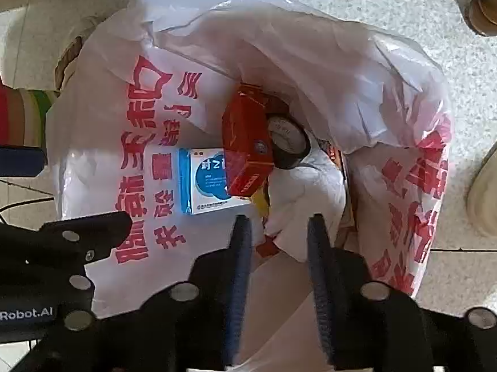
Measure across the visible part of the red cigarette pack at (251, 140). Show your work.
True size ≈ 4.3 cm
Endpoints: (222, 142), (270, 139)
Size in pixels = √((270 − 222)² + (142 − 139)²) = 48 px
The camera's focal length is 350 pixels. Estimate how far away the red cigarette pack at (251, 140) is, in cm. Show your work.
Depth = focal length × true size / size in pixels = 350 × 4.3 / 48 = 31.4 cm
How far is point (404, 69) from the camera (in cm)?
16.6
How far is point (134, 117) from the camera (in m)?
0.246
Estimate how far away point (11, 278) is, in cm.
7.1
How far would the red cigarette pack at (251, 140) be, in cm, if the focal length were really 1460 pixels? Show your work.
Depth = focal length × true size / size in pixels = 1460 × 4.3 / 48 = 130.8 cm
